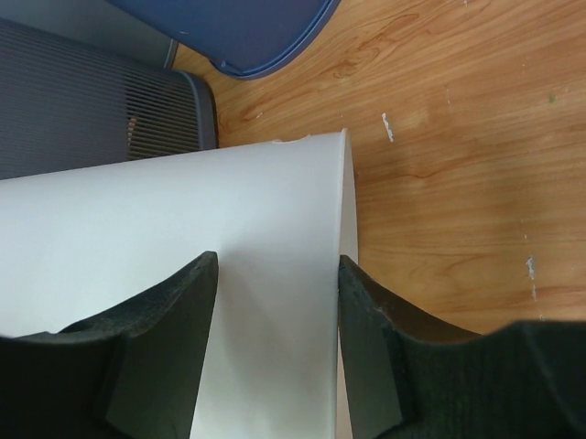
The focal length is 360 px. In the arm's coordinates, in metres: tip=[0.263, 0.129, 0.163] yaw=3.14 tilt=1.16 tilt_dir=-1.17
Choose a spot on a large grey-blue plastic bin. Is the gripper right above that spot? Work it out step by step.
Large grey-blue plastic bin: at (249, 37)
Going straight down, the gripper lands at: (274, 263)
Offset right in the picture ≈ -0.128 m
Offset up in the picture ≈ 0.213 m
Picture right, in the arm's axes = (cos(yaw), sin(yaw)) = (cos(3.14), sin(3.14)) = (-1.000, 0.002)
Picture up, in the arm's axes = (-sin(yaw), cos(yaw)) = (-0.002, -1.000)
Move = offset right * picture right + offset up * picture up = -0.128 * (-1.000, 0.002) + 0.213 * (-0.002, -1.000) = (0.128, -0.213) m
Goal = tip + move = (0.263, 0.129) + (0.128, -0.213) = (0.391, -0.084) m
Length of the move = sqrt(0.128^2 + (-0.213)^2) = 0.249 m
Lined up (within 0.02 m)? 0.249 >= 0.02, so no
